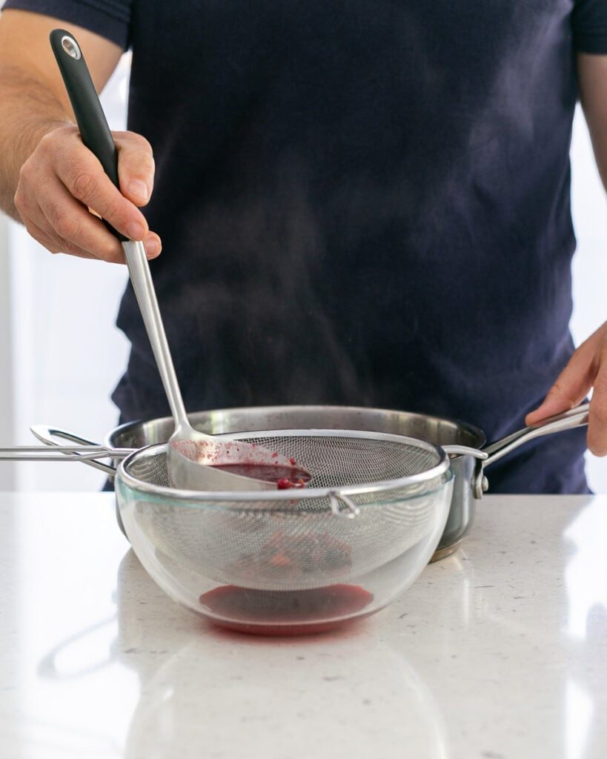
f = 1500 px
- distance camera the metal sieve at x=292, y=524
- The metal sieve at x=292, y=524 sits about 837 mm away.
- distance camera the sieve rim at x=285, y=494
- The sieve rim at x=285, y=494 sits about 827 mm away.
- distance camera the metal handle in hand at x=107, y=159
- The metal handle in hand at x=107, y=159 sits about 979 mm away.
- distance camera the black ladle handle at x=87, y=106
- The black ladle handle at x=87, y=106 sits about 958 mm away.
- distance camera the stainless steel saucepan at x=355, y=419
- The stainless steel saucepan at x=355, y=419 sits about 1115 mm away.
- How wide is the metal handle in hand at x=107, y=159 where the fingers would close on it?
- Approximately 26 mm.
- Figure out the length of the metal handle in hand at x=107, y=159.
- About 271 mm.
